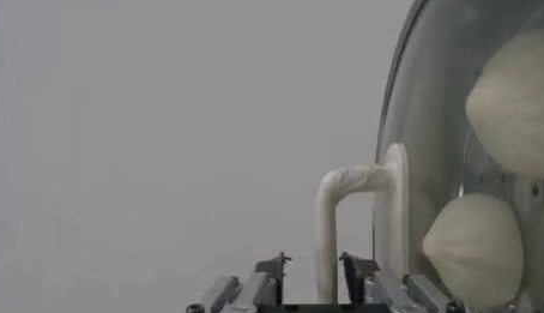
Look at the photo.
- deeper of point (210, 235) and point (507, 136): Point (210, 235).
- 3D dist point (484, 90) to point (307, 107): 27.5 cm.
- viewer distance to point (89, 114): 48.9 cm.
